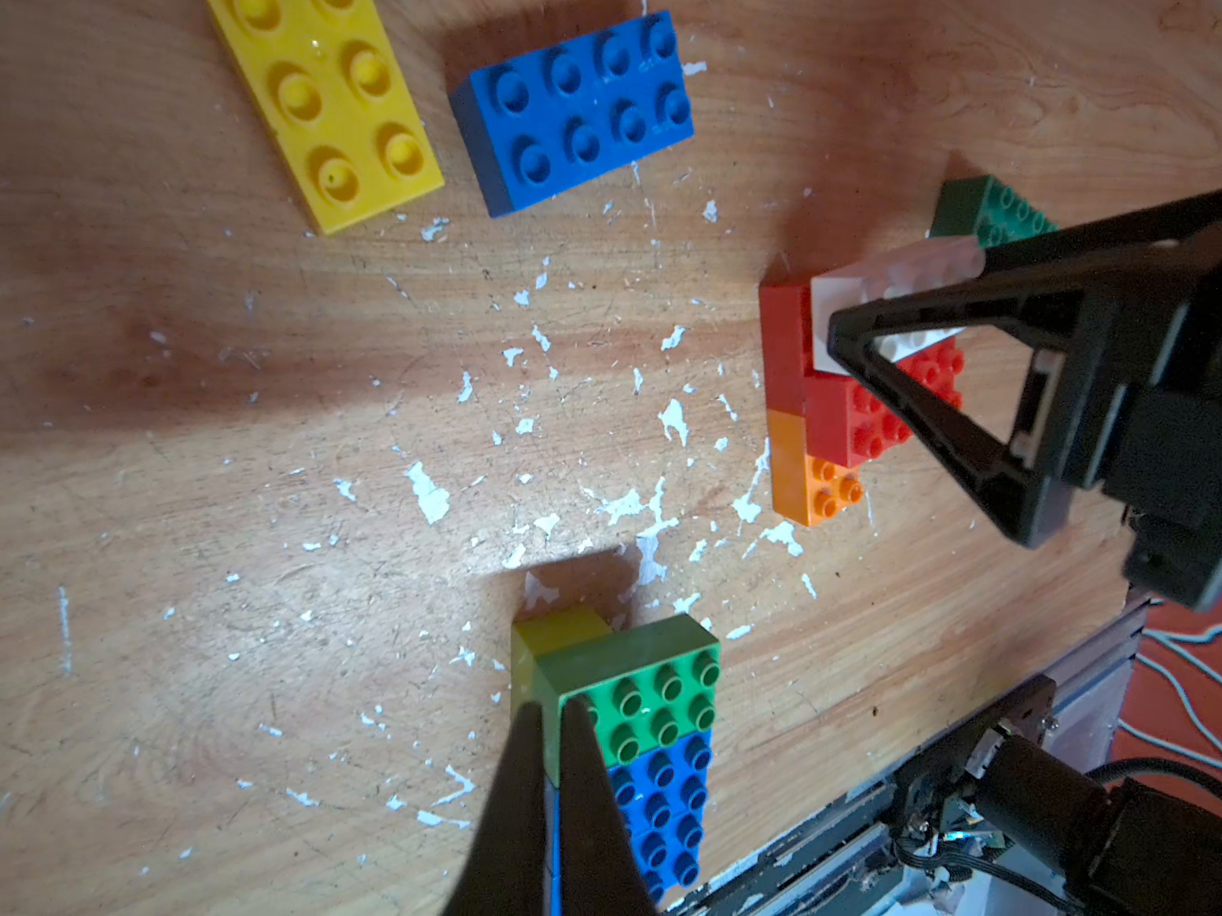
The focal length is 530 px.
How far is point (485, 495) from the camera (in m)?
0.175
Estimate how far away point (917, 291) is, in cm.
16.7
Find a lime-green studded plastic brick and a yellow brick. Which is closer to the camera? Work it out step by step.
Lime-green studded plastic brick: at (645, 672), depth ≈ 17.1 cm
Yellow brick: at (299, 23), depth ≈ 11.1 cm
Comparison: 11.1 < 17.1
Answer: yellow brick
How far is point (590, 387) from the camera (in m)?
0.184
